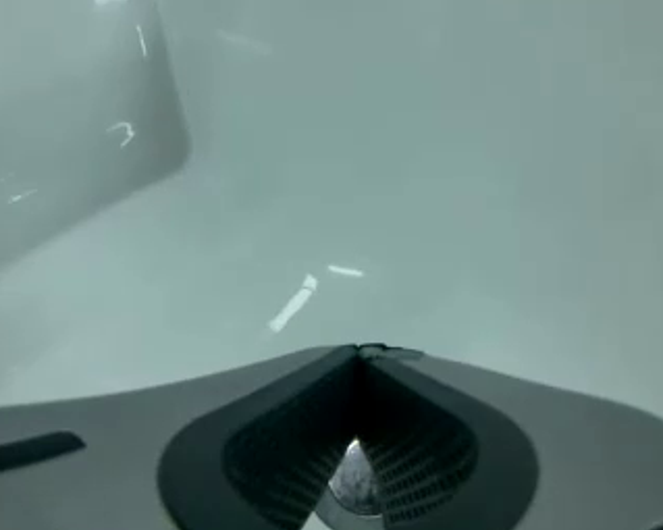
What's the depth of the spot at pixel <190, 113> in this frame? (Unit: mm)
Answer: approx. 398 millimetres
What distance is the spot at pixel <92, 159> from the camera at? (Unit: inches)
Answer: approx. 17.0 inches
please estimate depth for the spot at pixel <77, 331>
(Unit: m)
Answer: approx. 0.490 metres
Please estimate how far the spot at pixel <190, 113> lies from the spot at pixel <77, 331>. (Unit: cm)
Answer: approx. 42.7 centimetres
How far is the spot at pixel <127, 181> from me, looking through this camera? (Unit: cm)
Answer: approx. 43.6 centimetres
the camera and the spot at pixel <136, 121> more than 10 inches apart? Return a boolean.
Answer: true
